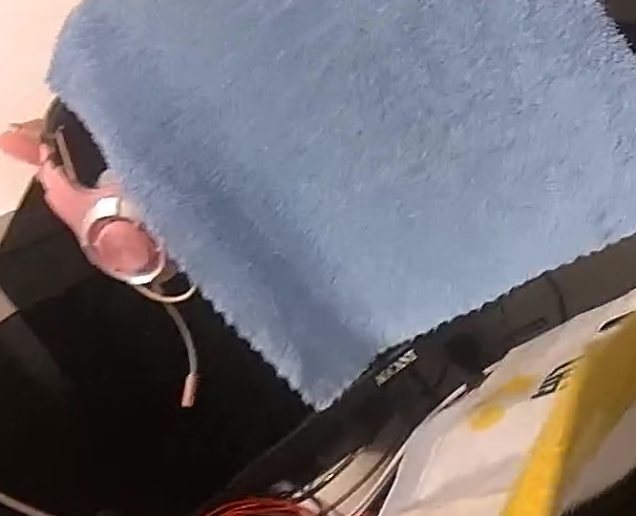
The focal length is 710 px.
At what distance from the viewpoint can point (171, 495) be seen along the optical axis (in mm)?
644

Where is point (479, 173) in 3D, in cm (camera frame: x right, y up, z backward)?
(9.7, 5.5, -43.3)

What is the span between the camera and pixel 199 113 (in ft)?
1.614

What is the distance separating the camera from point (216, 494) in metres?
0.628

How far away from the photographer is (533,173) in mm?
420

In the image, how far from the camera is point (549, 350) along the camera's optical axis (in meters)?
0.435

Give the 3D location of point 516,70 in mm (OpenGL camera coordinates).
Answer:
(111, 118, -408)

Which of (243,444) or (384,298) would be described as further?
(243,444)

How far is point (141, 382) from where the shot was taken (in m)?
0.626

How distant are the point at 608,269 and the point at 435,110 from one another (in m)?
0.193

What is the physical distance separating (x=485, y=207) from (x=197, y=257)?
19.2cm

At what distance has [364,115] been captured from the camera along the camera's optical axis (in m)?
0.451

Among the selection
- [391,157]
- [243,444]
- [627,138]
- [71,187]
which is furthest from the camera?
[243,444]

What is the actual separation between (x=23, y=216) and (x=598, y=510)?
0.559 meters

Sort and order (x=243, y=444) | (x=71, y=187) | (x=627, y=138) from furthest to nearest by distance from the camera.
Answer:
(x=243, y=444), (x=71, y=187), (x=627, y=138)

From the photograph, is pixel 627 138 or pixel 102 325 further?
pixel 102 325

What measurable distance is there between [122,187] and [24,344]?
0.294m

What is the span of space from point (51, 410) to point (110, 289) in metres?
0.154

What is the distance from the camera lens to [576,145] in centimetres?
40.4

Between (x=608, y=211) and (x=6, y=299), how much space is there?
2.000 feet

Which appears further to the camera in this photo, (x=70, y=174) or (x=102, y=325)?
(x=102, y=325)

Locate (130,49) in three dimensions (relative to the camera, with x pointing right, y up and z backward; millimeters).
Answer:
(-139, 158, -492)

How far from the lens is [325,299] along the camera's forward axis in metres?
0.501
